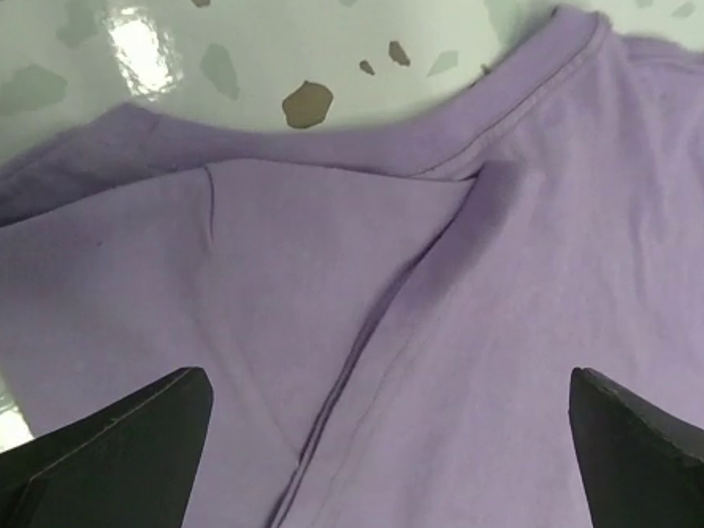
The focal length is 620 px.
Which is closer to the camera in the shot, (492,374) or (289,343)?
(289,343)

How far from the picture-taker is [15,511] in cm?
8.0

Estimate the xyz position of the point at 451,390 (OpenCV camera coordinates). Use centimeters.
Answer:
(4.4, 5.6, 26.8)

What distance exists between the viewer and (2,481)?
86 millimetres

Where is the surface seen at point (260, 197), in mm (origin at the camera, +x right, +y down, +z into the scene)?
(-31, -23, 217)

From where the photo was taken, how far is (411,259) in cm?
24.6

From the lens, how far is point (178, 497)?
5.19 inches

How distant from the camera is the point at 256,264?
221 millimetres

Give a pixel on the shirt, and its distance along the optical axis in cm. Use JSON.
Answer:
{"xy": [538, 290], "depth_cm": 27.6}

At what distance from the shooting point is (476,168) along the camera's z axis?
250 mm

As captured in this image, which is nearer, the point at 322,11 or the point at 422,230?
the point at 322,11

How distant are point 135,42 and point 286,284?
3.58 inches

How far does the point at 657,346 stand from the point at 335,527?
19.4 centimetres

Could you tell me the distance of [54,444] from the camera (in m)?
0.10

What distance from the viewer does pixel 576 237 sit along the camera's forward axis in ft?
0.92

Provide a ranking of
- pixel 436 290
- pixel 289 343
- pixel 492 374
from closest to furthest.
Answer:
1. pixel 289 343
2. pixel 436 290
3. pixel 492 374

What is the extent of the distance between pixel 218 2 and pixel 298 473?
0.563 feet

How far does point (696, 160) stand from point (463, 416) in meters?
0.18
